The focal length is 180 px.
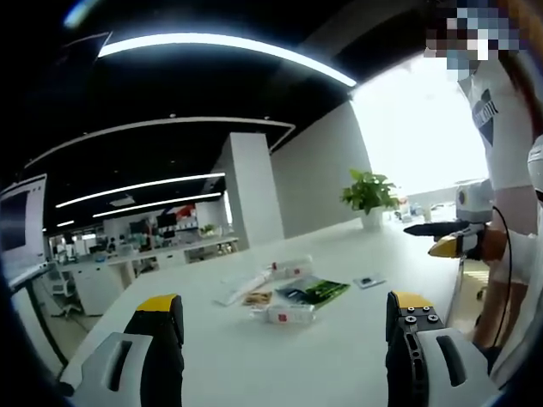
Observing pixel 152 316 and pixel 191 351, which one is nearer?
pixel 152 316

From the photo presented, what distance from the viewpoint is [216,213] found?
14.890 ft

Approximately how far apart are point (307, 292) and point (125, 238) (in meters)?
5.074

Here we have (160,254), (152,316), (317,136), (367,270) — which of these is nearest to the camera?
(152,316)

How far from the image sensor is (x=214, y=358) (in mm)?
180

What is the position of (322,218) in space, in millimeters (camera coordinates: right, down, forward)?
(809, 236, 2802)

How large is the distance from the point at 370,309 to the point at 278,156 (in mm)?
3482

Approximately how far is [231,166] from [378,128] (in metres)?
2.368

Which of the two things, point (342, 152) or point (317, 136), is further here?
point (317, 136)

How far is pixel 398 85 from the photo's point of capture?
1500 mm

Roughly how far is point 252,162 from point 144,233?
337.6 cm

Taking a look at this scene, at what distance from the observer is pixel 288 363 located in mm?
163

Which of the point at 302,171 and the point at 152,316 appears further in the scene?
the point at 302,171

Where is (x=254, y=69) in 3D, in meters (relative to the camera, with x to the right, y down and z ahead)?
(-0.225, -1.648, 1.798)

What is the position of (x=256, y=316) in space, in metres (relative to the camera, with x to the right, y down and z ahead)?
(-0.031, 0.213, 0.296)

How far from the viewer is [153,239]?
12.710 ft

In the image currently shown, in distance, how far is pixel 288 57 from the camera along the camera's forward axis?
4.722 ft

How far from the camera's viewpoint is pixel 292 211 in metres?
3.363

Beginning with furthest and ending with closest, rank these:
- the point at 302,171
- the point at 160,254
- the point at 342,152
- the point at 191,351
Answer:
the point at 302,171 > the point at 342,152 > the point at 160,254 > the point at 191,351

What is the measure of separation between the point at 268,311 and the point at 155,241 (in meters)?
4.691

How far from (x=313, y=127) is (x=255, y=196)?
1479 millimetres

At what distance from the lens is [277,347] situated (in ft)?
0.664

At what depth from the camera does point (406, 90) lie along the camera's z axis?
4.696 ft
